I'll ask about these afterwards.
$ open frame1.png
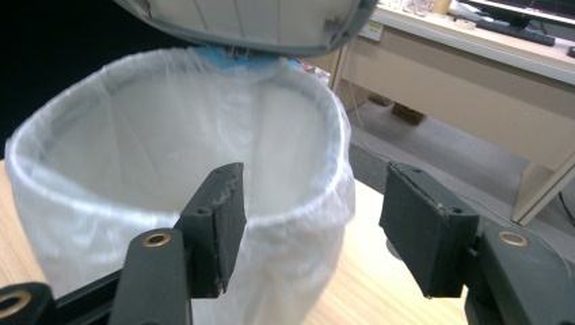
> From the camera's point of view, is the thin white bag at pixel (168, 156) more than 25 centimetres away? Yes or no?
yes
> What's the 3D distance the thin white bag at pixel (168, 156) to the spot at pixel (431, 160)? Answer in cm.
173.5 centimetres
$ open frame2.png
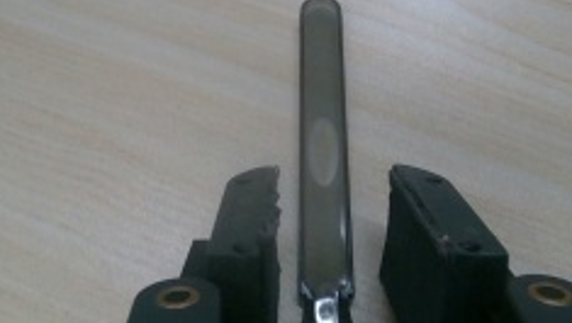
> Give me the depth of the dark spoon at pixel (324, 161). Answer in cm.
10.8 centimetres
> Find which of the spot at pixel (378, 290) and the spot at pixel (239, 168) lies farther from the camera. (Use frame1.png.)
the spot at pixel (378, 290)
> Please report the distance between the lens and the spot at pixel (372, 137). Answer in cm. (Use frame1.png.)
185.5 centimetres
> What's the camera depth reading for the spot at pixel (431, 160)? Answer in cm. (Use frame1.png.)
174.4 centimetres
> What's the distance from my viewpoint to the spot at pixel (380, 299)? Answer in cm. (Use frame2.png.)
9.4 centimetres
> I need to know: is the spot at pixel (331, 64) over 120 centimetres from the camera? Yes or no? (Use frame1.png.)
yes
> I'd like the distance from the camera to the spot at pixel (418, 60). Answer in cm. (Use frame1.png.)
138.9 centimetres
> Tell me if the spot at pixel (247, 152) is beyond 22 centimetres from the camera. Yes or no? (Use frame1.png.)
yes
